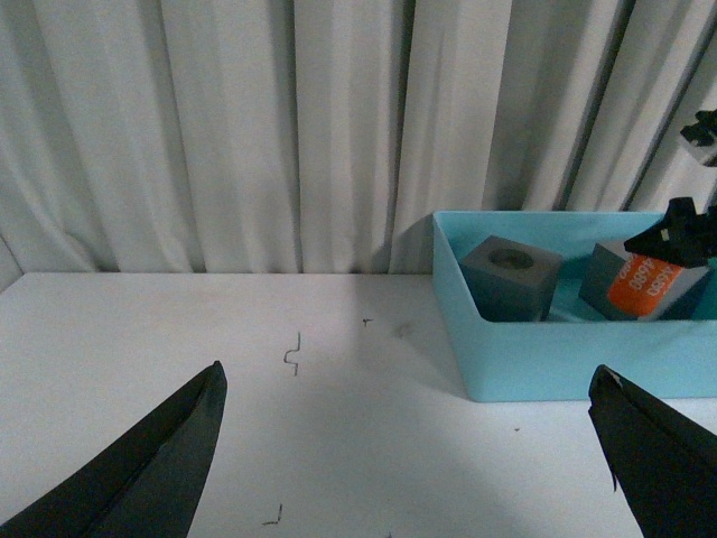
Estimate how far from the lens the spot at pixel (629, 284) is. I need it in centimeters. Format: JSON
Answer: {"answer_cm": 46.1}
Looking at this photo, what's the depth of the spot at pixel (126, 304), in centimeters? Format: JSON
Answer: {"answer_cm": 57.1}
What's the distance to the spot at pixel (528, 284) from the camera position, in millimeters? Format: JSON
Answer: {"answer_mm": 460}
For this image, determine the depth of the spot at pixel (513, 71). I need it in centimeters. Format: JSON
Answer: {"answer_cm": 49.7}
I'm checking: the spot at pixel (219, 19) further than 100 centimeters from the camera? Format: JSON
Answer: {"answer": false}
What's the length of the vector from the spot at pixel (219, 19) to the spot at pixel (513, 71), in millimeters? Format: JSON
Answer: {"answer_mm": 318}
